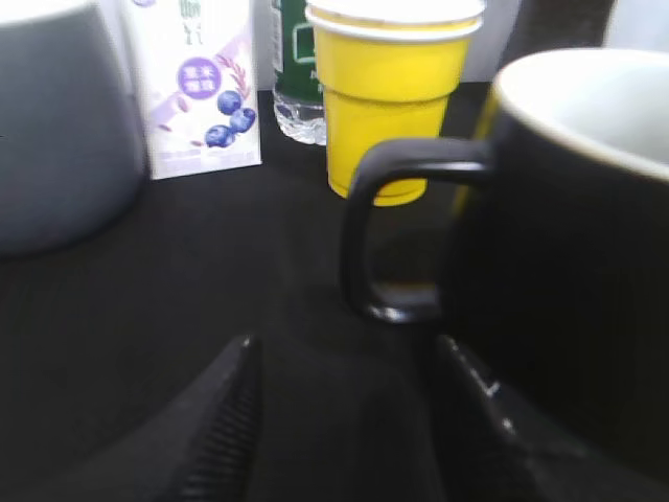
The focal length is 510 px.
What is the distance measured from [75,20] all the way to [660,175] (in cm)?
17.7

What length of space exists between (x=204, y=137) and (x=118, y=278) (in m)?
0.087

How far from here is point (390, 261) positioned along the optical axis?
0.657 ft

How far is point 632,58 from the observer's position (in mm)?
139

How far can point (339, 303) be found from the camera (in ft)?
0.583

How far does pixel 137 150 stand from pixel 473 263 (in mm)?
154

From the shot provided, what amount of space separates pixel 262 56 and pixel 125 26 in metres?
0.140

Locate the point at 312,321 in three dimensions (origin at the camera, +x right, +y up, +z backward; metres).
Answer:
(-0.007, -0.029, -0.170)

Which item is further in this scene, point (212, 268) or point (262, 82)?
point (262, 82)

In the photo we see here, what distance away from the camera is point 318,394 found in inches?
5.78

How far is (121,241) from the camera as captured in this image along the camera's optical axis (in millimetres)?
203

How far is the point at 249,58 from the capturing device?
9.34 inches

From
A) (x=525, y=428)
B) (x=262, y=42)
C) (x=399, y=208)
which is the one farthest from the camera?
(x=262, y=42)

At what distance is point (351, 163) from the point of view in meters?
0.228

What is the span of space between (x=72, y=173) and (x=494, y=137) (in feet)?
0.484

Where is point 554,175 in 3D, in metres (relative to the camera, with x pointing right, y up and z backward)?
(0.042, 0.011, -0.100)

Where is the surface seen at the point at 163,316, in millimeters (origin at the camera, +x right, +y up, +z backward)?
(-56, -27, -170)

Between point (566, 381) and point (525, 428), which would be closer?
point (525, 428)

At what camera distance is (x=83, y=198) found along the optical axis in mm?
192

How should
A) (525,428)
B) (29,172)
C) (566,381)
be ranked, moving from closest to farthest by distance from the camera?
(525,428), (566,381), (29,172)

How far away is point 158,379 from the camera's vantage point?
0.149 metres

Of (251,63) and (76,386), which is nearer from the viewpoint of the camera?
(76,386)
